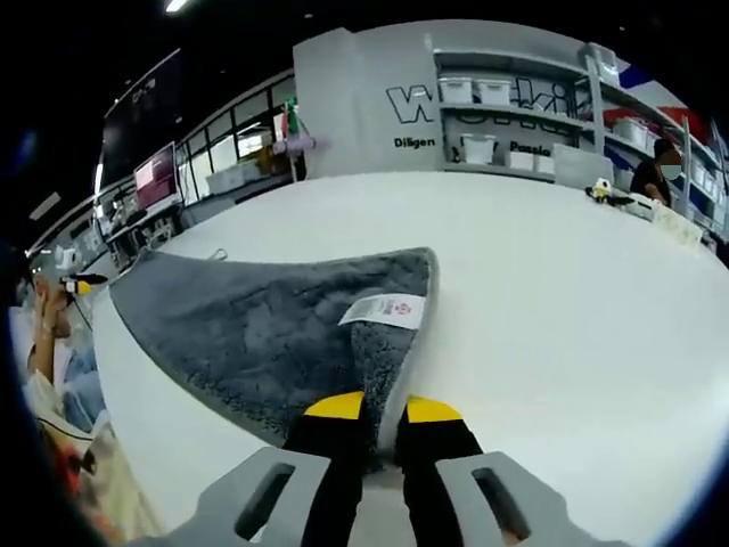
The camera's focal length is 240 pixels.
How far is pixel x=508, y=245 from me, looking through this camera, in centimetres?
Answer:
28.5
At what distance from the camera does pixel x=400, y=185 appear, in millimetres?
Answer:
714
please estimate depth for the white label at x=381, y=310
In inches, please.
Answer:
5.5
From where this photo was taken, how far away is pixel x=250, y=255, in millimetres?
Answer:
339
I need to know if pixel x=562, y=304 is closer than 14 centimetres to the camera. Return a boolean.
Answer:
False
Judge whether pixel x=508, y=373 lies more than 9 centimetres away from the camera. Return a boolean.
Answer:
True
